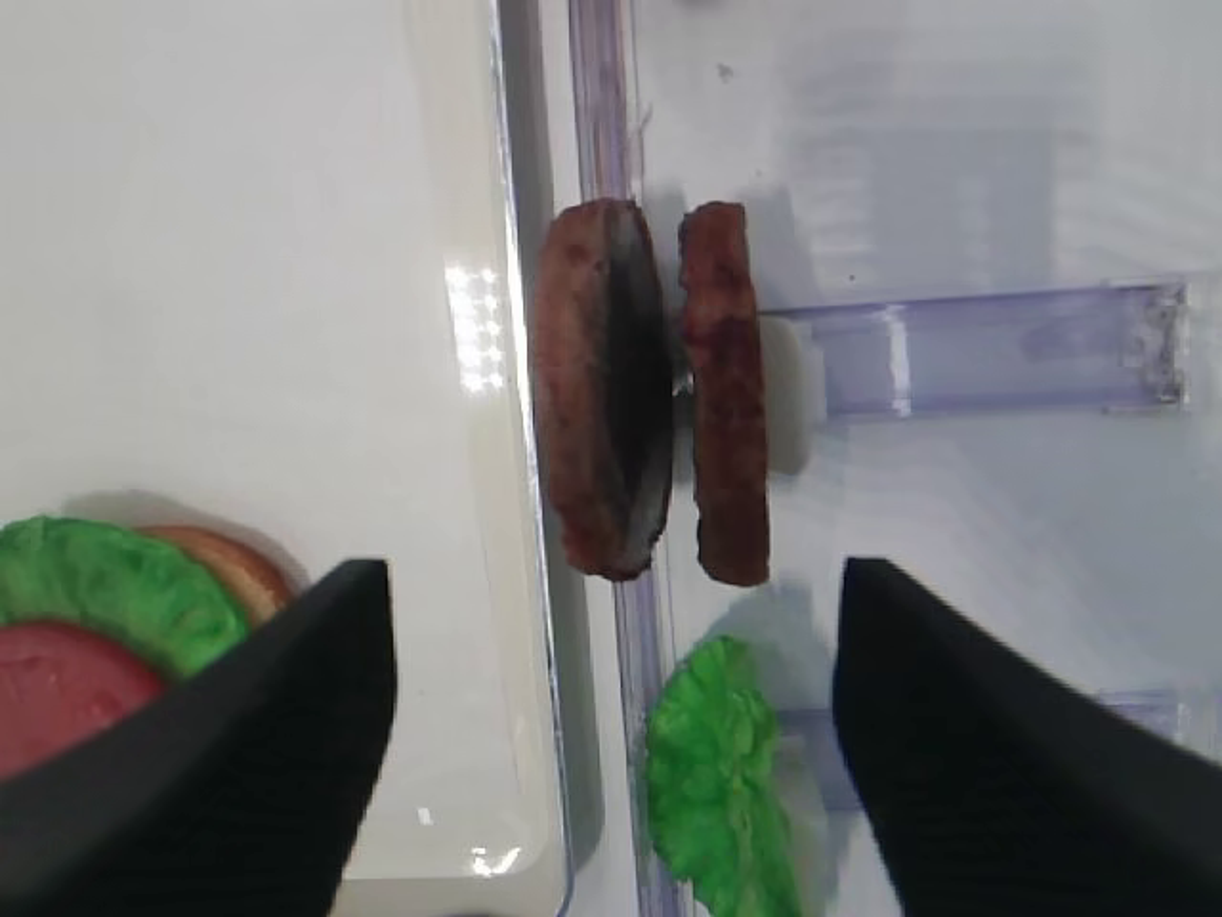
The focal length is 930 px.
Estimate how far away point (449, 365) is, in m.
0.28
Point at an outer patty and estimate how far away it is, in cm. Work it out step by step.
Location: (600, 323)
Edge pixels: (588, 202), (620, 579)
Span in pixels = √((620 − 588)² + (579 − 202)²) = 378 px
Real span ≈ 8.5 cm
Depth = focal length × real span / span in pixels = 930 × 8.5 / 378 = 20.9 cm
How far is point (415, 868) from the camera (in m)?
0.32
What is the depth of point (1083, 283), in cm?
26.5
